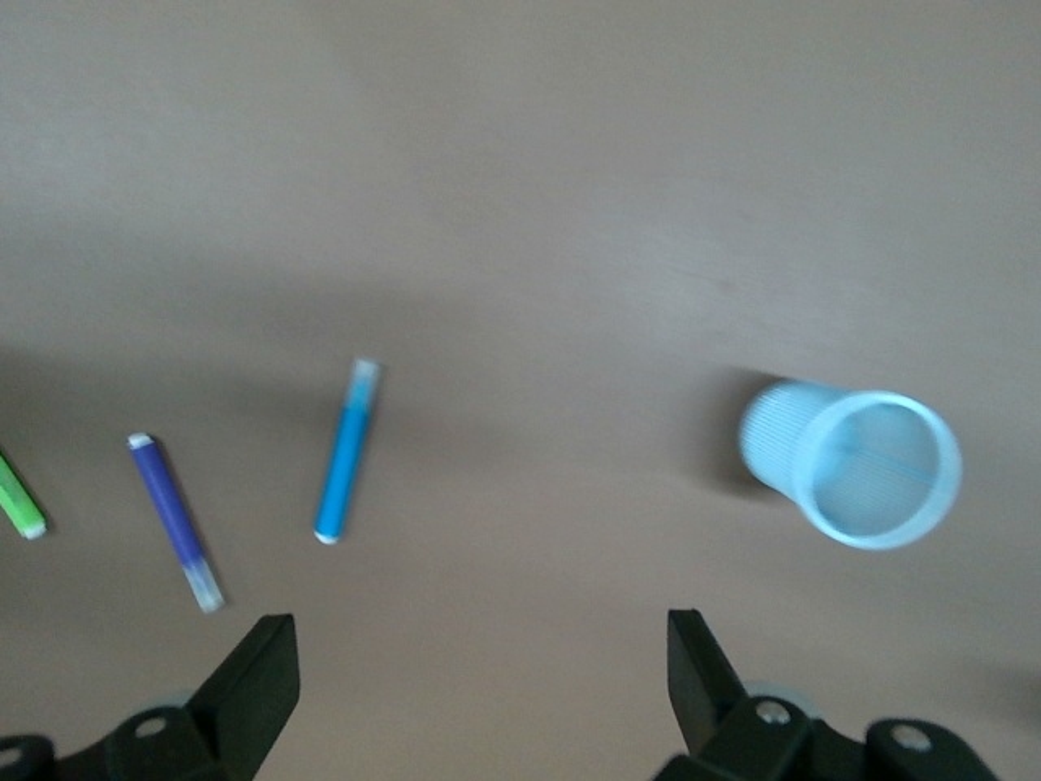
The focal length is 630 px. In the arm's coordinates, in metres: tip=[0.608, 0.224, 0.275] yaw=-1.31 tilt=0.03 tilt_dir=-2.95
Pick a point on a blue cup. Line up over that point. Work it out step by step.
Blue cup: at (866, 459)
Spot straight below the gripper: (505, 421)
Error right in the picture ~ 0.241 m
Error up in the picture ~ -0.026 m
Picture right, in the arm's axes = (cos(yaw), sin(yaw)) = (cos(-1.31), sin(-1.31)) = (0.258, -0.966)
Picture up, in the arm's axes = (-sin(yaw), cos(yaw)) = (0.966, 0.258)
Move = error right * picture right + error up * picture up = 0.241 * (0.258, -0.966) + (-0.026) * (0.966, 0.258) = (0.037, -0.240) m
New position = tip + move = (0.608, 0.224) + (0.037, -0.240) = (0.645, -0.016) m
Distance to move = sqrt(0.037**2 + (-0.240)**2) = 0.243 m
Lined up to begin with (within 0.02 m)? 0.243 >= 0.02, so no
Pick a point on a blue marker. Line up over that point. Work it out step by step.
Blue marker: at (153, 471)
Spot straight below the gripper: (505, 421)
Error right in the picture ~ -0.241 m
Error up in the picture ~ -0.028 m
Picture right, in the arm's axes = (cos(yaw), sin(yaw)) = (cos(-1.31), sin(-1.31)) = (0.258, -0.966)
Picture up, in the arm's axes = (-sin(yaw), cos(yaw)) = (0.966, 0.258)
Move = error right * picture right + error up * picture up = -0.241 * (0.258, -0.966) + (-0.028) * (0.966, 0.258) = (-0.089, 0.226) m
New position = tip + move = (0.608, 0.224) + (-0.089, 0.226) = (0.519, 0.450) m
Distance to move = sqrt((-0.089)**2 + 0.226**2) = 0.243 m
Lined up to begin with (within 0.02 m)? 0.243 >= 0.02, so no
